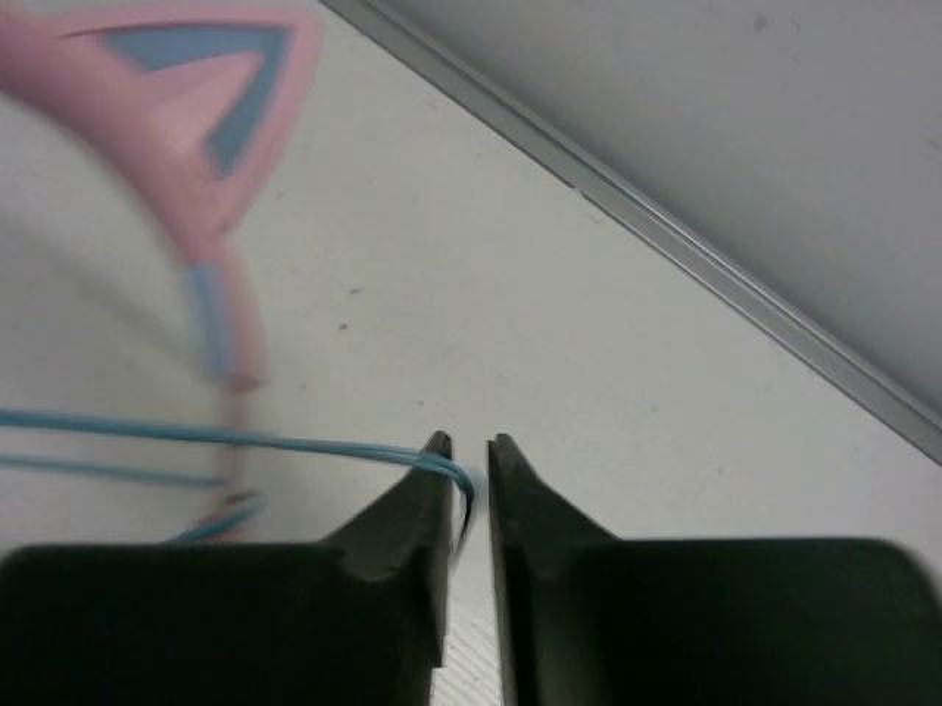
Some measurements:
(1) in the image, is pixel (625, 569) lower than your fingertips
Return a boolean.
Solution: True.
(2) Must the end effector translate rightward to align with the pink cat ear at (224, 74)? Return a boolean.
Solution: False
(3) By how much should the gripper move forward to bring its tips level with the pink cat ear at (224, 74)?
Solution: 0.043 m.
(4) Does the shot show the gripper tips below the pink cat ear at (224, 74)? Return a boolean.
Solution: True.
